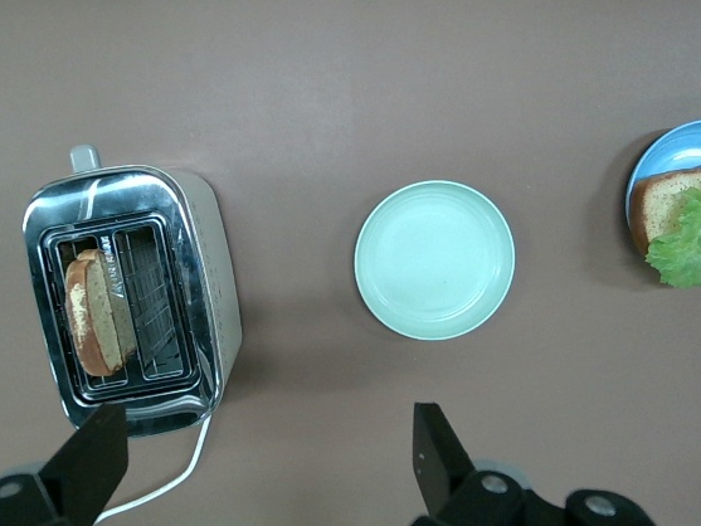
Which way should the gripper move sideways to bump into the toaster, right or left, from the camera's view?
left
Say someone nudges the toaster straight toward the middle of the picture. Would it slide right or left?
right
